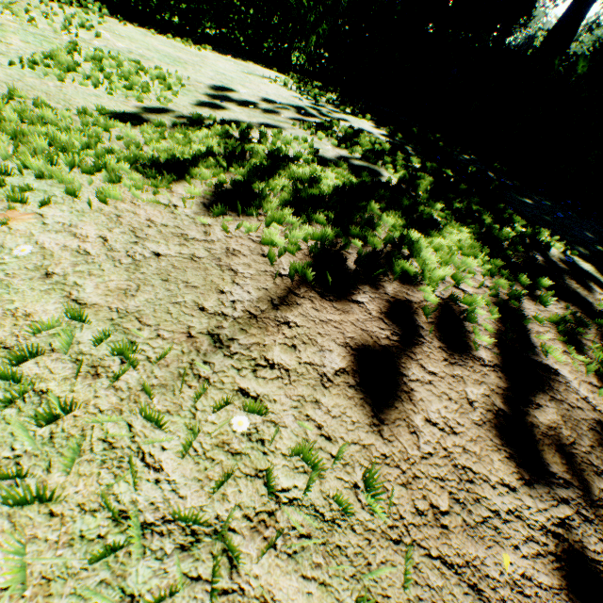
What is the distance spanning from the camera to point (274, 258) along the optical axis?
177 cm

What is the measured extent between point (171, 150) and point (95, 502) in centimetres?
259

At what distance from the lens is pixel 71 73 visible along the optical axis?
11.2 ft

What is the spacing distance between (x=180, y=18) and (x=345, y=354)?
10.5m

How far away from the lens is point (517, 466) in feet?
4.17

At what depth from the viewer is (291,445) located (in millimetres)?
1061

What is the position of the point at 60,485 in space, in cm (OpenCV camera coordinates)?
(-63, 48, 79)

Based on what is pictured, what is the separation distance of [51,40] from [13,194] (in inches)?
162

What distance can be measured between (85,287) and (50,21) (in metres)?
5.78

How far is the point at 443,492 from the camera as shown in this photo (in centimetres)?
109

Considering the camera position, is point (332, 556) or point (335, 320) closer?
point (332, 556)

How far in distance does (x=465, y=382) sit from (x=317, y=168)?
7.51ft

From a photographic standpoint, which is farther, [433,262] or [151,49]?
[151,49]

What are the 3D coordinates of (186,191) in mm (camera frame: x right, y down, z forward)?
(-819, -779, 2141)

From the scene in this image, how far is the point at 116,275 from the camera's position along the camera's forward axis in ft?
4.63

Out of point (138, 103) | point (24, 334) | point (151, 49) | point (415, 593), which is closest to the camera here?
point (415, 593)

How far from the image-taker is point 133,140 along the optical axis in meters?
2.62

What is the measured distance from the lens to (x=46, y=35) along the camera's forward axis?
405 centimetres

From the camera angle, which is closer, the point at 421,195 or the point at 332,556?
the point at 332,556

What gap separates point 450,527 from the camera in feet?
3.29

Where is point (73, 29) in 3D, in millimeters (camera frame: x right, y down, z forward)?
(-3546, -4219, 4680)

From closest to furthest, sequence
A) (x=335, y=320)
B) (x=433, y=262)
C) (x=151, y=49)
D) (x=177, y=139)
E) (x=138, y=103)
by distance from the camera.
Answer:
(x=335, y=320) < (x=433, y=262) < (x=177, y=139) < (x=138, y=103) < (x=151, y=49)

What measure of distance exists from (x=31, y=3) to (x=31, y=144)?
622 centimetres
